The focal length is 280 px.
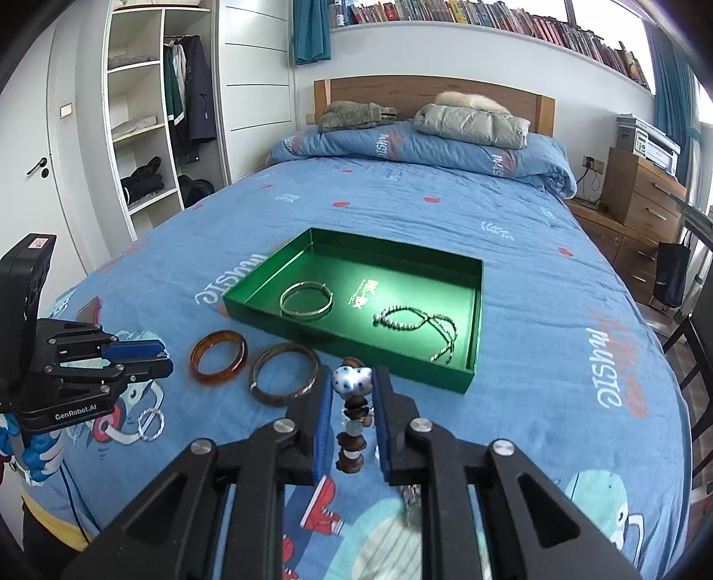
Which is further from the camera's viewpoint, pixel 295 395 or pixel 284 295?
pixel 284 295

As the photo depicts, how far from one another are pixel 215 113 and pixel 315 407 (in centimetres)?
170.0

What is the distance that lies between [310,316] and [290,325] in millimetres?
48

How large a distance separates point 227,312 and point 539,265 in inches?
21.41

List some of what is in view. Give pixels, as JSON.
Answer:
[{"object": "green tray", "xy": [476, 312]}, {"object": "silver bangle", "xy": [306, 300]}, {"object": "brown bangle", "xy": [284, 373]}, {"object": "beaded bracelet", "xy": [352, 415]}, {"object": "silver chain", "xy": [417, 322]}, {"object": "amber bangle", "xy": [219, 356]}]

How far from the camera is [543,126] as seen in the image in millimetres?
1052

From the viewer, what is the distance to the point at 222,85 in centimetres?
104.6

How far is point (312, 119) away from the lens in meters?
1.69

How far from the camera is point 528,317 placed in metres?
0.32

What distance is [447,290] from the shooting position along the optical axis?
14.52 inches

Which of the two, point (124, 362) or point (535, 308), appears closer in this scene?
point (124, 362)

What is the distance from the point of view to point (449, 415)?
0.735 ft

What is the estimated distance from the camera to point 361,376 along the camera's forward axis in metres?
0.12

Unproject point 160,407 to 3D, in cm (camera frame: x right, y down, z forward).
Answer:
(-21.6, 12.0, 23.4)

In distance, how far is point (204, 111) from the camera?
1.06 meters

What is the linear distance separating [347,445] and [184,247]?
598 mm

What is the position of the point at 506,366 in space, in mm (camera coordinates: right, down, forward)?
(170, 73, 262)

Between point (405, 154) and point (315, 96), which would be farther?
point (315, 96)
